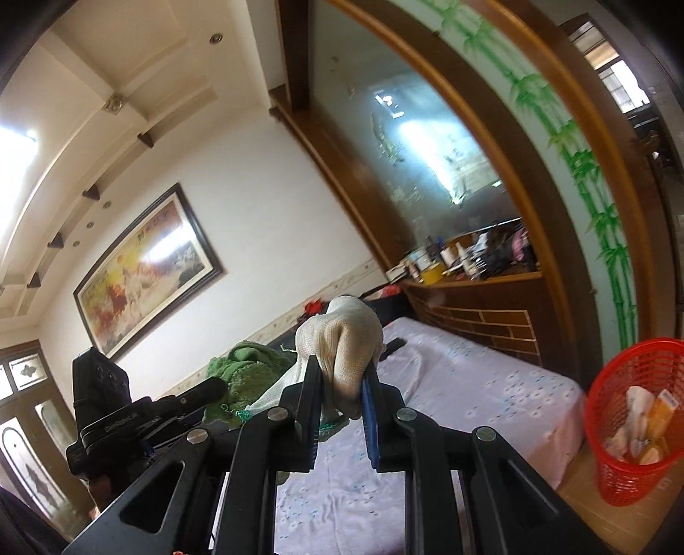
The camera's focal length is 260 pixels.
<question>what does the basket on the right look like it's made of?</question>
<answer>Red plastic</answer>
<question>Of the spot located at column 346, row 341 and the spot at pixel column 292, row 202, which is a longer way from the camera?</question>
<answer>the spot at pixel column 292, row 202</answer>
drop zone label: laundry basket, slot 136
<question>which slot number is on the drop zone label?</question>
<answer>The drop zone label says slot 136.</answer>
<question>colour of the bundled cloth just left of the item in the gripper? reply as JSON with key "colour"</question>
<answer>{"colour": "green"}</answer>
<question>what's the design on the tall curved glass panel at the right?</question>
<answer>It has a green bamboo design with stems and leaves.</answer>
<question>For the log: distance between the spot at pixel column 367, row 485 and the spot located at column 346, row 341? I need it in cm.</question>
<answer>41.5 centimetres</answer>
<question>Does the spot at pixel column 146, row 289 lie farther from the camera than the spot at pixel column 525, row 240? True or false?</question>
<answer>true</answer>
